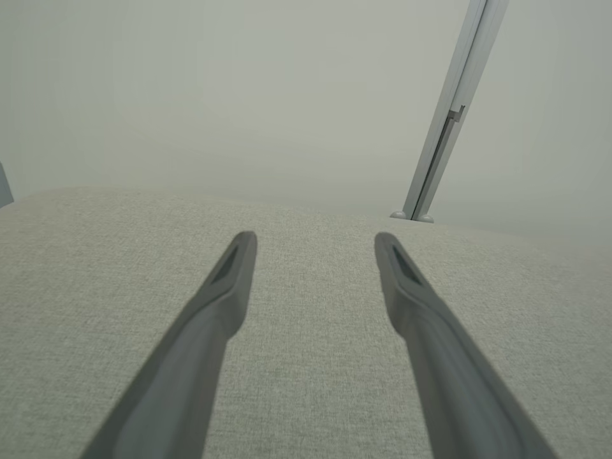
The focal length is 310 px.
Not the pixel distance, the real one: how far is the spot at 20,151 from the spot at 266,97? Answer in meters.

0.579 m

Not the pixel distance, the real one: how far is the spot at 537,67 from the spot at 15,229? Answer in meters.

0.860 m

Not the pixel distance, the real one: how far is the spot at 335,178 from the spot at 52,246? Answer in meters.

0.529 m

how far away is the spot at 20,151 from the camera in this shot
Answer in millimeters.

710 mm

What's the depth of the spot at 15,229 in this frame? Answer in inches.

12.8 in

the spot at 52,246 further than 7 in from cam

yep

